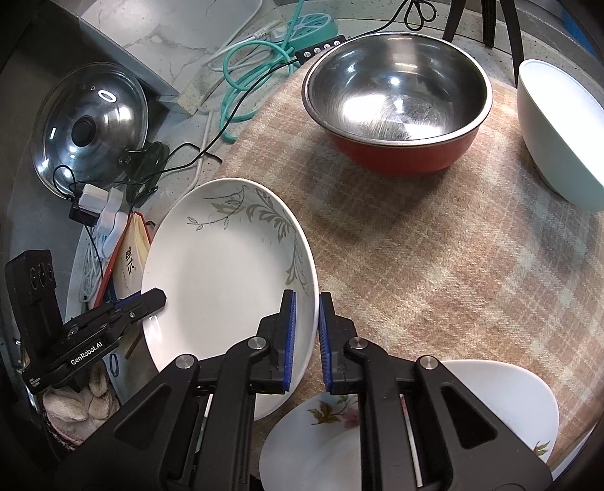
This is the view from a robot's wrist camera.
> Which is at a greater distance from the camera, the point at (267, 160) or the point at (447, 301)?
point at (267, 160)
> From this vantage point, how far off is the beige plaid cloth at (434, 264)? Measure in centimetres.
11.6
